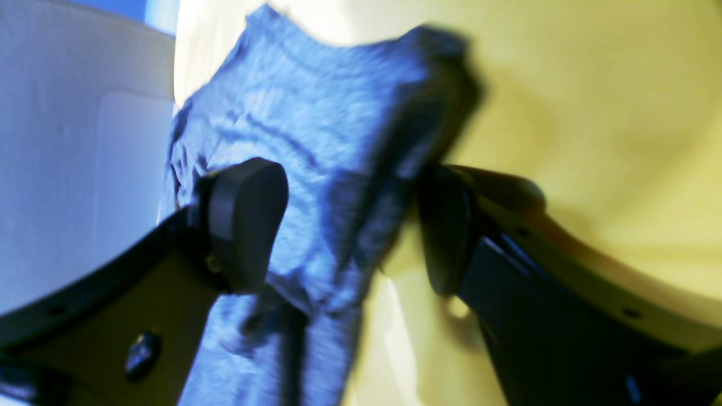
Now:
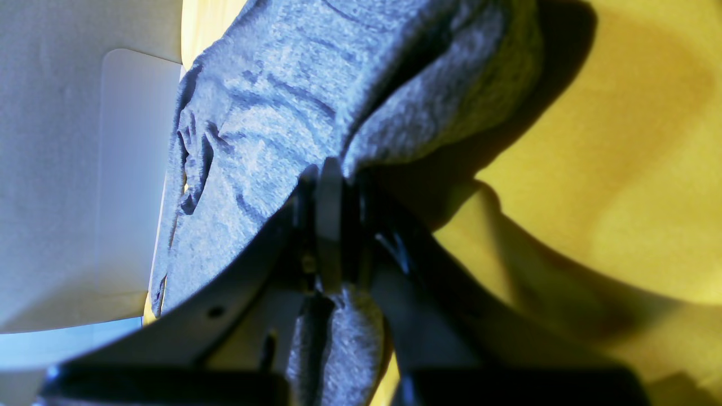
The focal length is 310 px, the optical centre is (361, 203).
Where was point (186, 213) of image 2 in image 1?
hidden
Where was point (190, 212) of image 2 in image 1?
hidden
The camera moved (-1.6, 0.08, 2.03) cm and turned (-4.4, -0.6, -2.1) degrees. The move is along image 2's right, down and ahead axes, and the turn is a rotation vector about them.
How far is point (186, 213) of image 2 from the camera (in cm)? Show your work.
In image 1: hidden, so can't triangulate
Estimated depth: about 49.8 cm
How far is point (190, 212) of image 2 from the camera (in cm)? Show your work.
In image 1: hidden, so can't triangulate
Estimated depth: about 47.4 cm
